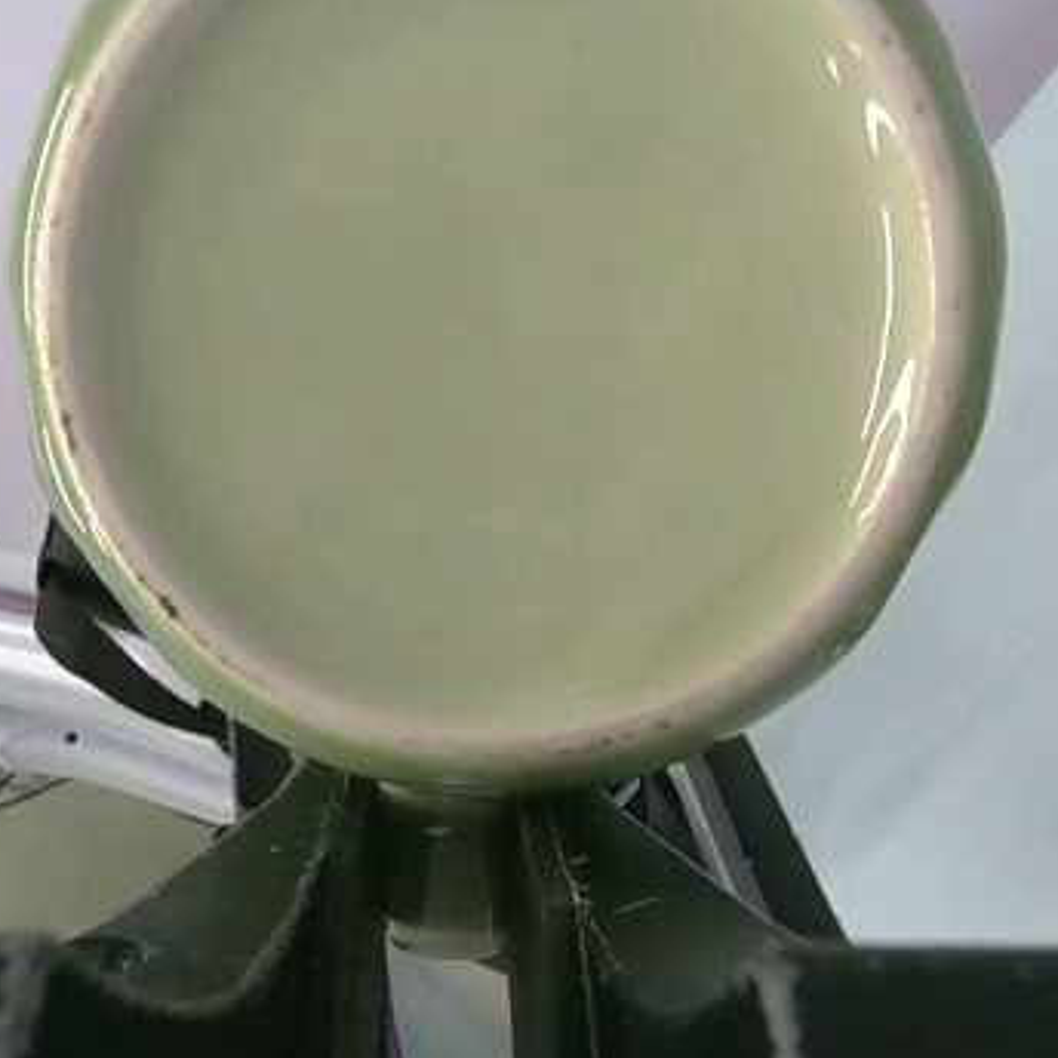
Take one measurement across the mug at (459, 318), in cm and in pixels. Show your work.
Physical span ≈ 7.6 cm
Edges: (23, 318), (998, 318)
Span in the image = 998 - 23 = 975 px
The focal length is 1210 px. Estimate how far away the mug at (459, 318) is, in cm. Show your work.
Distance from the camera = focal length × physical span / span in the image = 1210 × 7.6 / 975 = 9.4 cm
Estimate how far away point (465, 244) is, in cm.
9.4
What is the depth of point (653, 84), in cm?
9.1
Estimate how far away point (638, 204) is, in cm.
9.3
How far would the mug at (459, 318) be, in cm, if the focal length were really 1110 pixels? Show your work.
Distance from the camera = focal length × physical span / span in the image = 1110 × 7.6 / 975 = 8.7 cm
